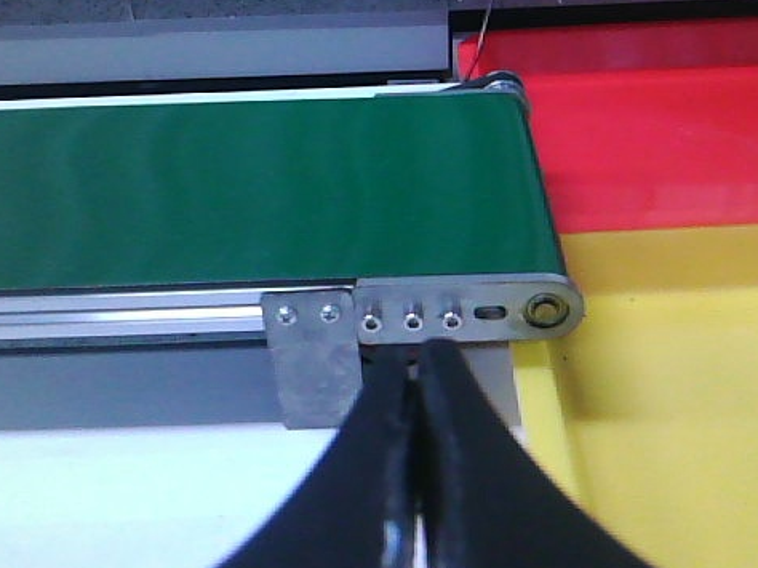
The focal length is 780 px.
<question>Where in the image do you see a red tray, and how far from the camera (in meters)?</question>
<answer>(734, 146), 0.489 m</answer>
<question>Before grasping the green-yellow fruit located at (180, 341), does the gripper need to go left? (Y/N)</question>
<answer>I can't spot any green-yellow fruit.</answer>
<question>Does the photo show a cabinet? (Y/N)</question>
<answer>N</answer>
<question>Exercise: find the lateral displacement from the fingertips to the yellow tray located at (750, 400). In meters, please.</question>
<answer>0.134 m to the right</answer>
